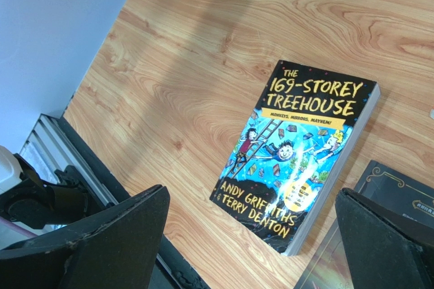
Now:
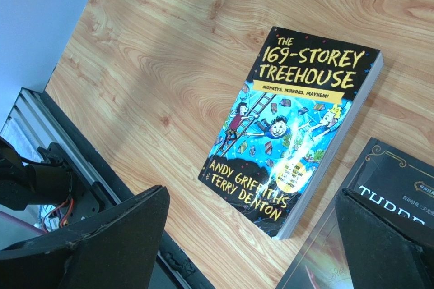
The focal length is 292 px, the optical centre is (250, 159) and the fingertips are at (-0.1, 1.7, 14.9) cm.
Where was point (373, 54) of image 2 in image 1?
[370, 85]
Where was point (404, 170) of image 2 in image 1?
[402, 189]
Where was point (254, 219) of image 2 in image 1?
[264, 237]
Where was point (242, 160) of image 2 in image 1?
[252, 182]
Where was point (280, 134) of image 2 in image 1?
[287, 157]
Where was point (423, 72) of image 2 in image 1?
[416, 101]
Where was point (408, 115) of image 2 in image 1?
[404, 140]
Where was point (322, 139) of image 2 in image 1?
[326, 162]
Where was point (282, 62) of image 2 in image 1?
[287, 92]
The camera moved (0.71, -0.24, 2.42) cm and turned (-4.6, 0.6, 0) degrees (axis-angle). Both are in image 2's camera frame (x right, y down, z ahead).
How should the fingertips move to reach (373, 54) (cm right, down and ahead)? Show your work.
Match in image 1: (370, 85)
Lens distortion: small
Corrected for the turn = (370, 85) rotated by (4.6, -0.6, 0) degrees = (369, 60)
Shift in y = 60 - 54 = 6 px, too small to triangulate
Depth by eye: about 26.0 cm
Right of the camera = (x - centre x) * depth / focal length = (373 - 250) * 26.0 / 292 = 11.0 cm
Down from the camera = (y - centre y) * depth / focal length = (54 - 159) * 26.0 / 292 = -9.3 cm
Offset = (right, down, depth) - fingertips = (11.0, -9.3, 26.0) - (-0.1, 1.7, 14.9) = (11.1, -11.0, 11.1) cm
Would closing now pinch that exact spot? no
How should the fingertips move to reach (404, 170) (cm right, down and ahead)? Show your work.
Match in image 1: (402, 189)
Lens distortion: small
Corrected for the turn = (402, 189) rotated by (4.6, -0.6, 0) degrees = (397, 165)
Shift in x = 397 - 404 = -7 px, too small to triangulate
Depth by eye: about 25.4 cm
Right of the camera = (x - centre x) * depth / focal length = (404 - 250) * 25.4 / 292 = 13.4 cm
Down from the camera = (y - centre y) * depth / focal length = (170 - 159) * 25.4 / 292 = 1.0 cm
Offset = (right, down, depth) - fingertips = (13.4, 1.0, 25.4) - (-0.1, 1.7, 14.9) = (13.5, -0.7, 10.5) cm
Would closing now pinch that exact spot? no
